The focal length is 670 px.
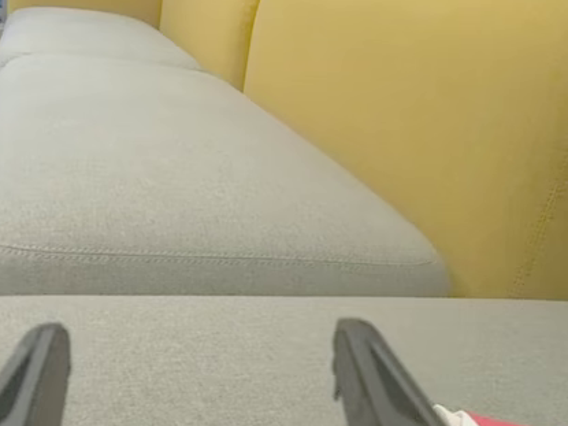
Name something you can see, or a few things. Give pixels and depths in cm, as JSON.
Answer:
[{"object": "yellow backrest", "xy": [523, 106], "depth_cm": 73.8}]

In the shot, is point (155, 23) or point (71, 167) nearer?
point (71, 167)

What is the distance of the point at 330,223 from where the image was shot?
29.85 inches

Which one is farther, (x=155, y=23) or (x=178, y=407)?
(x=155, y=23)

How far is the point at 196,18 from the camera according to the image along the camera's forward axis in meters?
1.931

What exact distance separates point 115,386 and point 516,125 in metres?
0.543

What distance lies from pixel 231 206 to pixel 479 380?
0.357 m

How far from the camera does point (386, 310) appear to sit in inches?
20.42

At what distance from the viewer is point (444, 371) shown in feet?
1.447

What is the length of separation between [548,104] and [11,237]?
546 millimetres

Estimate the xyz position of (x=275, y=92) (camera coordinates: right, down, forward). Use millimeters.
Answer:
(-22, -240, 1353)

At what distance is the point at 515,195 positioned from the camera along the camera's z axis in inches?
29.14

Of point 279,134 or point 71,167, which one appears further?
point 279,134

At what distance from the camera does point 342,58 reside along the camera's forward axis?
1120mm

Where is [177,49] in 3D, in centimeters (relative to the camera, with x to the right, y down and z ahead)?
(-29.1, -43.9, 179.2)

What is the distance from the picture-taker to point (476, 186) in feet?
2.579

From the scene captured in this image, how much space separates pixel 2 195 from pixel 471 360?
0.476 m

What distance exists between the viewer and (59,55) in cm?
138.4
